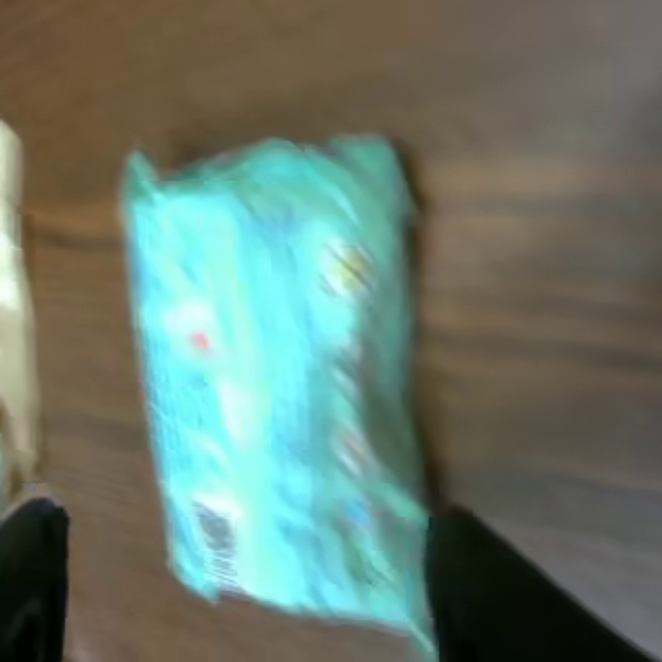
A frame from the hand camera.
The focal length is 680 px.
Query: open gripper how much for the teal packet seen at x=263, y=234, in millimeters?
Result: 66 mm
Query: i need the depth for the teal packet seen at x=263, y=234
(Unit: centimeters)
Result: 14.8 cm
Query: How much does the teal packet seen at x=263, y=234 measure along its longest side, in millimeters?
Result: 112 mm
